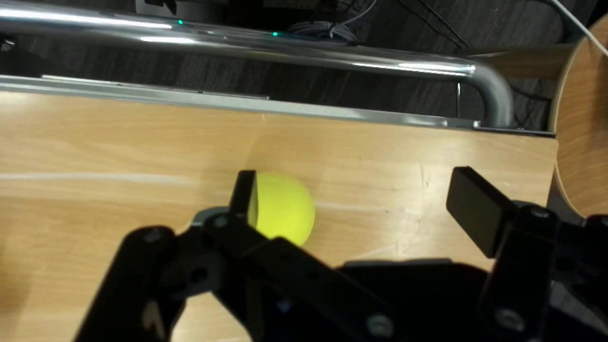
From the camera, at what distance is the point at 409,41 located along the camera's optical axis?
3.608ft

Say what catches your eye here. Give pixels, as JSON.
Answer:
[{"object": "rail", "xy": [333, 60]}]

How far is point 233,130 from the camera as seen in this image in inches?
10.48

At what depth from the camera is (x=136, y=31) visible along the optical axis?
0.290 meters

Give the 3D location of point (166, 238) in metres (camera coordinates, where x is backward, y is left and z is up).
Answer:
(-0.100, 0.040, -0.019)

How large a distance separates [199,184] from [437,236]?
200 mm

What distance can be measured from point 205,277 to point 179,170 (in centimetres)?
17.4

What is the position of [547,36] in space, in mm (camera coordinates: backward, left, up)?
(-1156, -803, 453)

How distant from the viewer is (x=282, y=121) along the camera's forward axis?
268 millimetres

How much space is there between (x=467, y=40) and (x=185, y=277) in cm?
125.6

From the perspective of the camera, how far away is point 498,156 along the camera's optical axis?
0.292 meters

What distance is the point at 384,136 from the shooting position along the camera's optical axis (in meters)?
0.279

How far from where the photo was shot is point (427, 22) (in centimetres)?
109.4

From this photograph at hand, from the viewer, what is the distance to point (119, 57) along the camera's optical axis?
0.981 m

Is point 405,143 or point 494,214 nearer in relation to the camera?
point 494,214

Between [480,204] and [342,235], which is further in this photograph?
[342,235]

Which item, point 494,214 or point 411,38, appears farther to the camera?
point 411,38

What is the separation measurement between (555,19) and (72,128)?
142.4 centimetres
